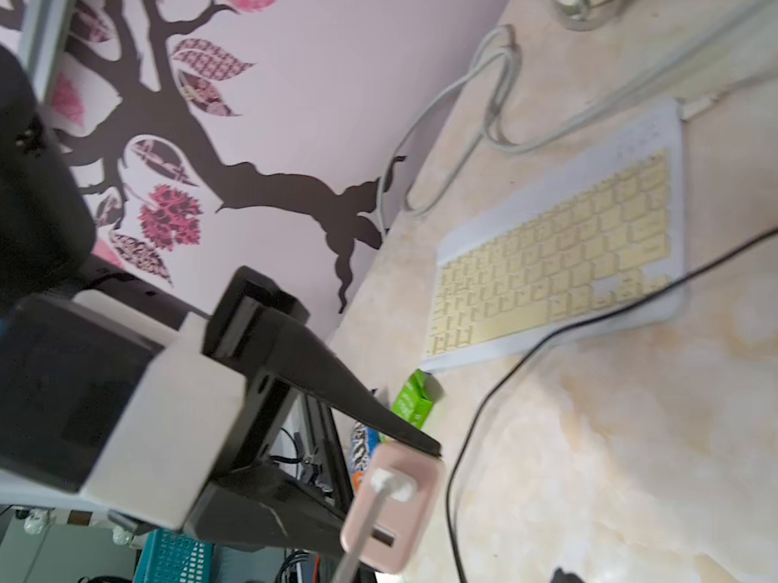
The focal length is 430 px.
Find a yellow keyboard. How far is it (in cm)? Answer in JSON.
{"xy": [564, 266], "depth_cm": 32.7}
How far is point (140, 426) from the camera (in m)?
0.088
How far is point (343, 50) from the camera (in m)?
0.578
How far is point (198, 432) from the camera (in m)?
0.092
